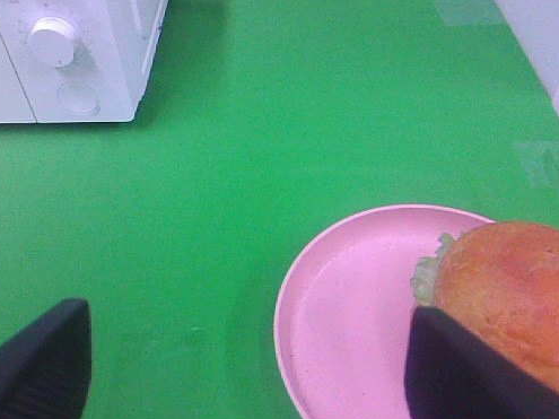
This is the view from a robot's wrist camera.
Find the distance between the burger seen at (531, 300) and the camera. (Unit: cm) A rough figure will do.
25cm

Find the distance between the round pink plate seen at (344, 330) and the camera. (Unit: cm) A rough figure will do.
34cm

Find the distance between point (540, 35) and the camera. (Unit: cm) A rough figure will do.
59cm

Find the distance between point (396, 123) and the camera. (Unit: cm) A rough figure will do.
50cm

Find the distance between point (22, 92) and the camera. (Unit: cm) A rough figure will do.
48cm

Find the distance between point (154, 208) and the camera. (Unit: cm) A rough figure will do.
43cm

